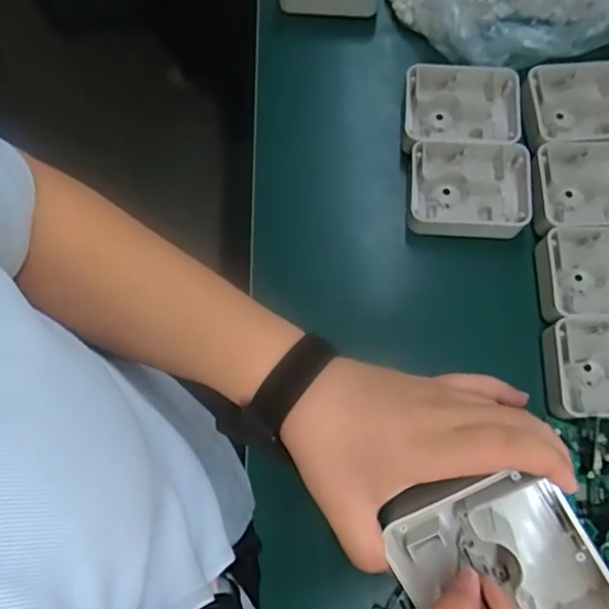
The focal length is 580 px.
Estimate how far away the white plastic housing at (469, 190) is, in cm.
65.1
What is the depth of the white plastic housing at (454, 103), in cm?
67.6
